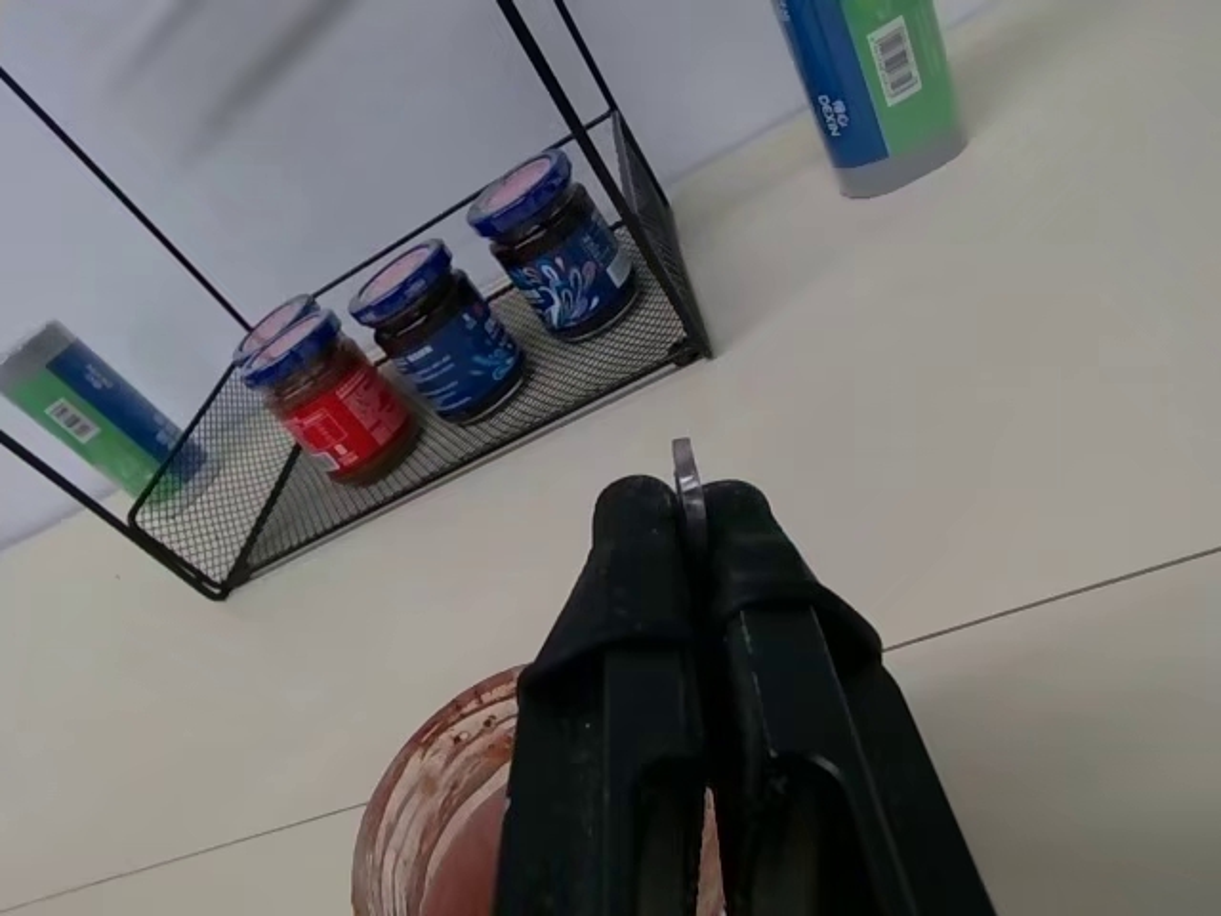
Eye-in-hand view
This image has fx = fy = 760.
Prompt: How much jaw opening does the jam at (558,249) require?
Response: Best guess: 2.1 in.

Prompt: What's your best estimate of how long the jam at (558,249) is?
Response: Around 3.5 in long.

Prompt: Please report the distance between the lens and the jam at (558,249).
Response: Its depth is about 14.0 in.

